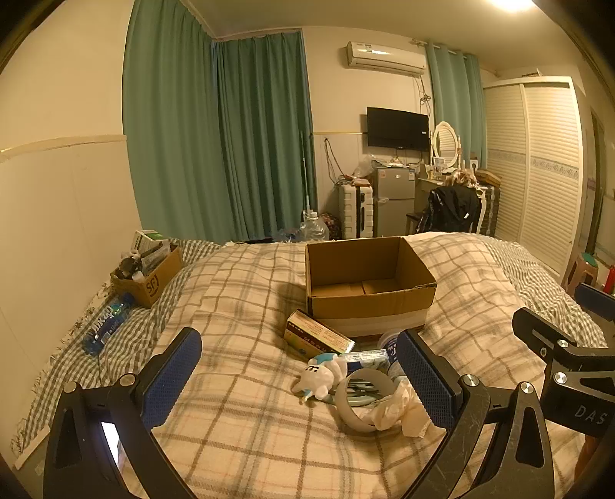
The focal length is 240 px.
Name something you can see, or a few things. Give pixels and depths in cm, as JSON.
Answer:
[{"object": "small white plush toy", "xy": [315, 378], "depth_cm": 26.2}, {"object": "plaid blanket", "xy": [246, 434], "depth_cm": 18.0}, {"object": "open brown cardboard box", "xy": [369, 284], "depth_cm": 52.9}]

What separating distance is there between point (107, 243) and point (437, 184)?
2470mm

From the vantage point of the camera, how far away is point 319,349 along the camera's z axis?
332mm

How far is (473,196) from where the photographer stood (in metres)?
1.254

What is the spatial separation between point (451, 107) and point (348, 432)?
3.100 metres

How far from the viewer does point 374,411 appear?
0.717 feet

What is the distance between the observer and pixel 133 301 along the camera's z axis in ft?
1.807

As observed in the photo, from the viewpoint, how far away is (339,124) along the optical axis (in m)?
2.112

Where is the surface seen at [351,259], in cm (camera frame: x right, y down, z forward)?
(11.7, -0.7, 51.5)

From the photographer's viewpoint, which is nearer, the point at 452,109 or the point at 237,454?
the point at 237,454

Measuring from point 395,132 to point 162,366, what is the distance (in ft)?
8.724

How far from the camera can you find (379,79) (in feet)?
6.071

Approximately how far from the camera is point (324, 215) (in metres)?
2.281

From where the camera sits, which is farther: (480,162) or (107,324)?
(480,162)

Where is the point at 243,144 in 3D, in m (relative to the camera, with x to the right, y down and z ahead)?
(-0.576, -1.234, 2.213)

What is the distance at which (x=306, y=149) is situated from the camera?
7.391 ft

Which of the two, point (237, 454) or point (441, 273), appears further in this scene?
point (441, 273)

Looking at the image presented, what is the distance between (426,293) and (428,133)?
2553 mm
